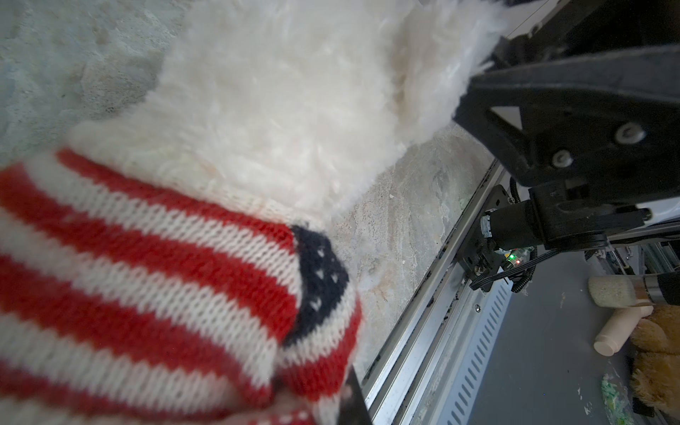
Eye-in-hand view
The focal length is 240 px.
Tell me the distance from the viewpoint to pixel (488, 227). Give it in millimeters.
373

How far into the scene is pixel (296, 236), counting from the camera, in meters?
0.068

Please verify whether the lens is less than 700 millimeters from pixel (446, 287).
Yes

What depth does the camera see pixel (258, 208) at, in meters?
0.065

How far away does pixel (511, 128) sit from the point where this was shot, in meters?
0.104

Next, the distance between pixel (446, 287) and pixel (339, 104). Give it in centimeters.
31.7

